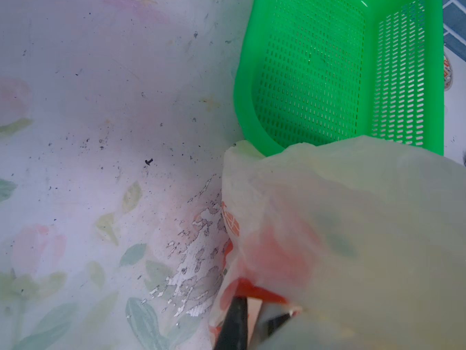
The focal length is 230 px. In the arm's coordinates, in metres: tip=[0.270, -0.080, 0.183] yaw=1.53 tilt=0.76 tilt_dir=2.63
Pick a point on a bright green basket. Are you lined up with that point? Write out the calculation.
Bright green basket: pixel (341, 71)
Where the gripper would land if it went straight down: (188, 242)
Gap right in the image ≈ 0.224 m
Gap up in the image ≈ 0.235 m
Image right, in the arm's axes = (cos(yaw), sin(yaw)) = (cos(1.53), sin(1.53)) = (0.041, 0.999)
Image up, in the arm's axes = (-sin(yaw), cos(yaw)) = (-0.999, 0.041)
Move = gap right × image right + gap up × image up = 0.224 × (0.041, 0.999) + 0.235 × (-0.999, 0.041) = (-0.226, 0.233) m
Target = tip + move = (0.270, -0.080) + (-0.226, 0.233) = (0.044, 0.153) m
Length of the move = √((-0.226)² + 0.233²) = 0.325 m
Lined up (within 0.02 m)? 0.325 ≥ 0.02, so no
